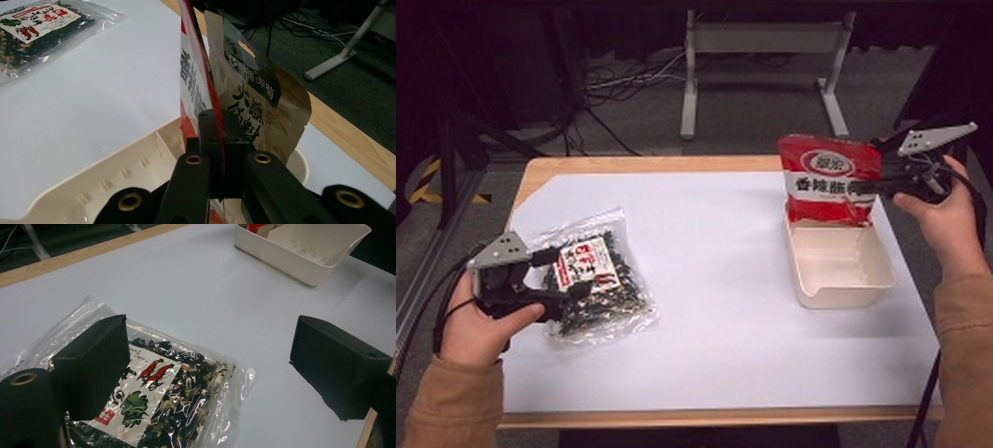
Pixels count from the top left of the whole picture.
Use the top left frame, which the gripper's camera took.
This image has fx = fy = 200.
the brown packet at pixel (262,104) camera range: 6.7 in
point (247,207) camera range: 2.9 in
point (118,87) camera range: 13.5 in
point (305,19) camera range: 68.3 in
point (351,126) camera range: 13.5 in
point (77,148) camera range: 10.9 in
